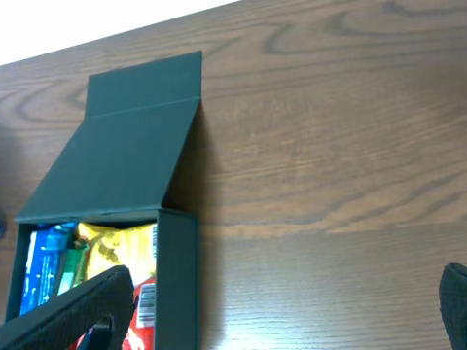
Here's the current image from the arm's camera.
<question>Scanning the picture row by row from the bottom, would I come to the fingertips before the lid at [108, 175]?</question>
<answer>yes</answer>
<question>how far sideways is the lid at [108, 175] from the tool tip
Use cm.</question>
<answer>21.2 left</answer>
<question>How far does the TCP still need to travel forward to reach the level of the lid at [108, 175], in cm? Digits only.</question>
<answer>27.2</answer>
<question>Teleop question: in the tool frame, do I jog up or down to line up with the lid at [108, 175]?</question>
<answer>down</answer>
